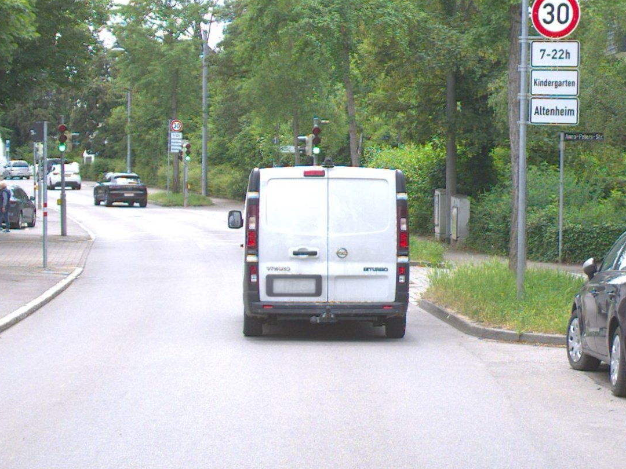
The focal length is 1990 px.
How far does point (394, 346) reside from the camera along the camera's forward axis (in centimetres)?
2097

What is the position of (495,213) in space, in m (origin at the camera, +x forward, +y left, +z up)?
(51.12, -4.71, 0.55)

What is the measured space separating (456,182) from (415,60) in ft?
12.9

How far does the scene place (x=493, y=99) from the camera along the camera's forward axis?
2150 inches

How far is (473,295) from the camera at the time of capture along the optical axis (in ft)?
85.9

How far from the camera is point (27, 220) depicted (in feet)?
200

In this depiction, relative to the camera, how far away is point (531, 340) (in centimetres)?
2186

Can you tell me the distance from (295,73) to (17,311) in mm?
37665

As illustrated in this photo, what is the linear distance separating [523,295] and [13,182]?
120ft

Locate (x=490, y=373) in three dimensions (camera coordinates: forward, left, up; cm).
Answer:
(1794, -161, -125)

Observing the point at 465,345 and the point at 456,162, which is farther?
the point at 456,162

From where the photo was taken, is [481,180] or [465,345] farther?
[481,180]

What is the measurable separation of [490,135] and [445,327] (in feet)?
92.0

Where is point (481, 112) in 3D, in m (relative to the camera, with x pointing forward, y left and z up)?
(54.21, -4.62, 3.31)

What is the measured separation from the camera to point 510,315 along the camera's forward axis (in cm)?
2288

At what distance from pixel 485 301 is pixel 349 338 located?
10.2 feet

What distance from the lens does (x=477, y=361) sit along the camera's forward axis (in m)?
19.3

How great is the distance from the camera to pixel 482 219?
5315 cm

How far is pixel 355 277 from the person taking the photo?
21274 mm

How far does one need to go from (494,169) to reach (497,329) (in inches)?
1285
